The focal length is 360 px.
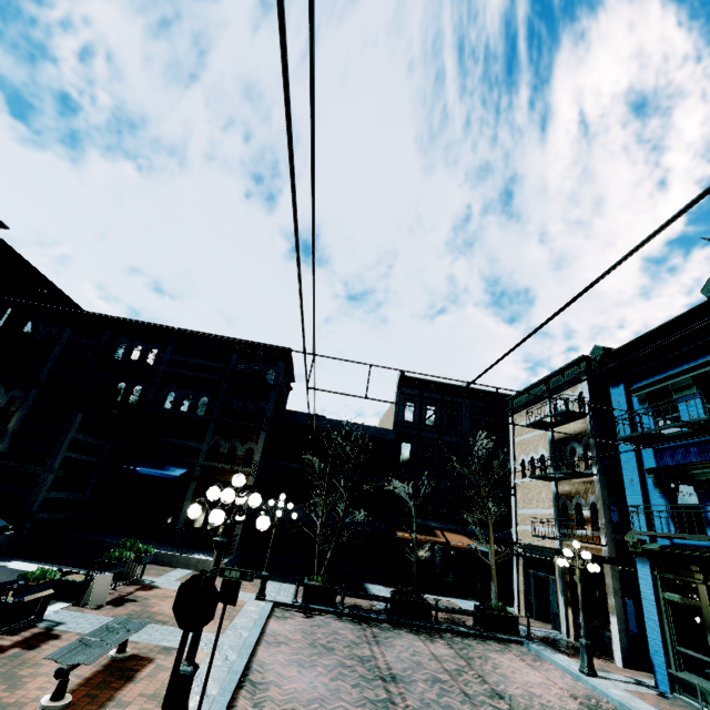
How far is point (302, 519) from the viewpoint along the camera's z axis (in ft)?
69.9

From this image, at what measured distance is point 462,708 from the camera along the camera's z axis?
7.84 metres

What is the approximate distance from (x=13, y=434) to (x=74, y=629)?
30.4 feet

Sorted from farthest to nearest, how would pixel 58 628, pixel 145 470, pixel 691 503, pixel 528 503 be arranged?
pixel 528 503
pixel 145 470
pixel 691 503
pixel 58 628

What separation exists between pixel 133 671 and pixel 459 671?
8.26m

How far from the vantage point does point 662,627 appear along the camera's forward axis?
11.0 m

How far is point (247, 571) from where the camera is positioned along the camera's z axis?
6043mm

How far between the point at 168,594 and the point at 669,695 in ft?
51.7

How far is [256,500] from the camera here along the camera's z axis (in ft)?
20.9

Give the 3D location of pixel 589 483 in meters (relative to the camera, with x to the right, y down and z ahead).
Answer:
(10.29, 5.62, 15.57)

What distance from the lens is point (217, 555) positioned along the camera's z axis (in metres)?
6.04

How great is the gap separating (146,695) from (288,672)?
125 inches

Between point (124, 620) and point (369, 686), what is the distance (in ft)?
18.5

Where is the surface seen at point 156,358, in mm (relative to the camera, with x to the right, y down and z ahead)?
(-12141, 238, 21766)

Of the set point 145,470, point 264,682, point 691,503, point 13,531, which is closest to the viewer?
point 264,682

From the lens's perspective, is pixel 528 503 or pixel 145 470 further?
pixel 528 503

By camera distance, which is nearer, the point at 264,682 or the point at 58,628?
the point at 264,682

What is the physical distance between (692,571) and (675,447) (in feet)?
12.0

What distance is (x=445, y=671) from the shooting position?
31.9 feet

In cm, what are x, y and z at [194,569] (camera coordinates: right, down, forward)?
(-726, 972, 1608)

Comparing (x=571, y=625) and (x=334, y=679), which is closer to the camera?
(x=334, y=679)

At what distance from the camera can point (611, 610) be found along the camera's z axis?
1314 cm

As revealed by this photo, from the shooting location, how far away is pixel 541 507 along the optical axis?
1853 cm
